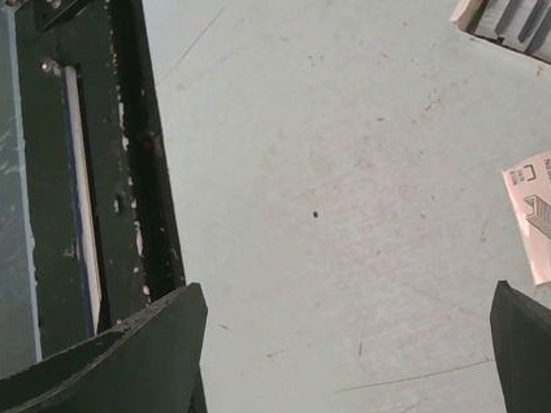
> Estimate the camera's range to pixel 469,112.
About 0.270 meters.
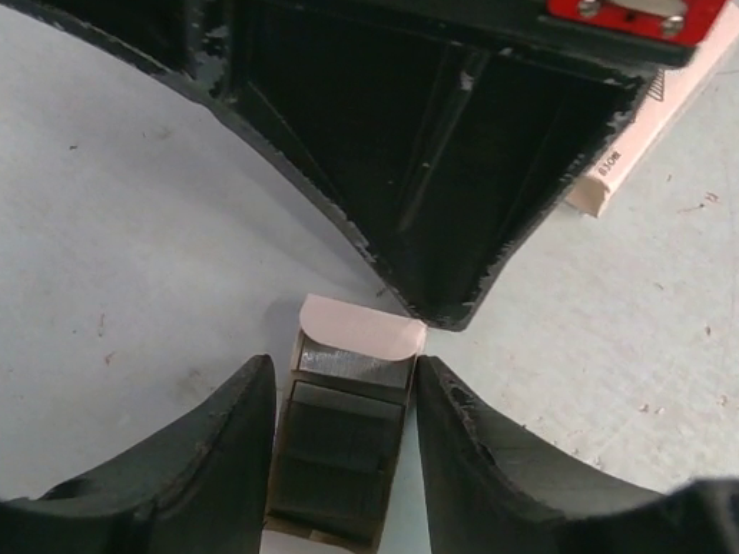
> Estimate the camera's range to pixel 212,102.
About 0.096 meters.
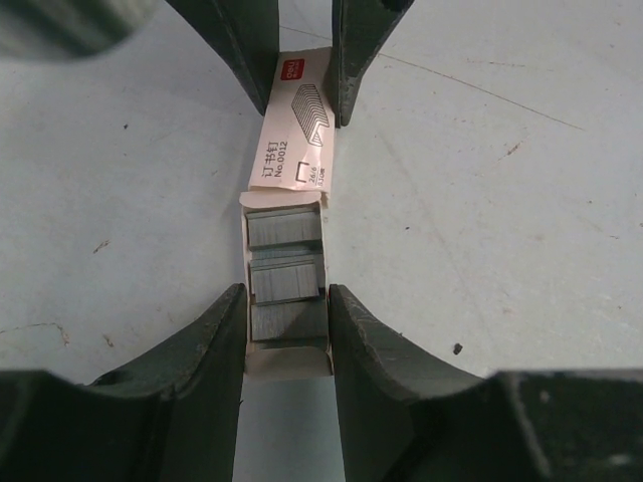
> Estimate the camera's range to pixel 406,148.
About 0.173 meters.
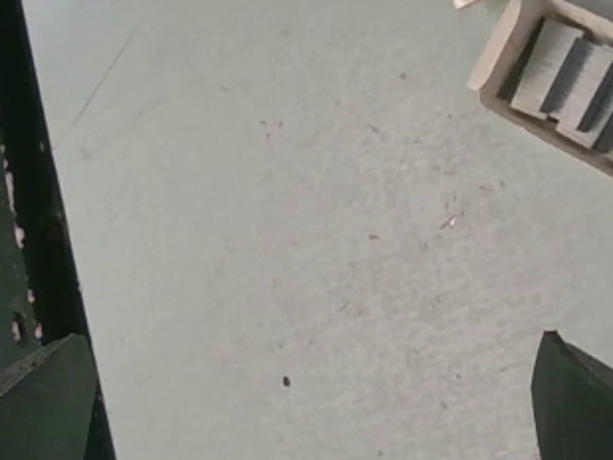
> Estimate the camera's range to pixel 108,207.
About 0.376 meters.
